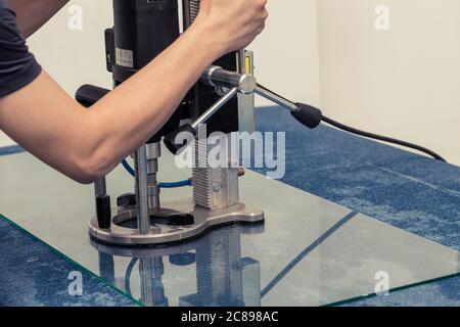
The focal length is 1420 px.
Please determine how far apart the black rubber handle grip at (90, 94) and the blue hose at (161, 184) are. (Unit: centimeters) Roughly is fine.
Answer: 31 cm
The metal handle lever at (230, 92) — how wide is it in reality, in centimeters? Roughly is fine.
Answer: 3 cm
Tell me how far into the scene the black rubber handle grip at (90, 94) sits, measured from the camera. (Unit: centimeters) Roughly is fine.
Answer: 225 cm
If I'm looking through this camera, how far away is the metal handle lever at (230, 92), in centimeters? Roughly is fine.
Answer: 215 cm
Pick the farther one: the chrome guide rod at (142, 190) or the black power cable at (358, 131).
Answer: The black power cable
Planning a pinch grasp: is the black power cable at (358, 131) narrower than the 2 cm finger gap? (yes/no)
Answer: Yes
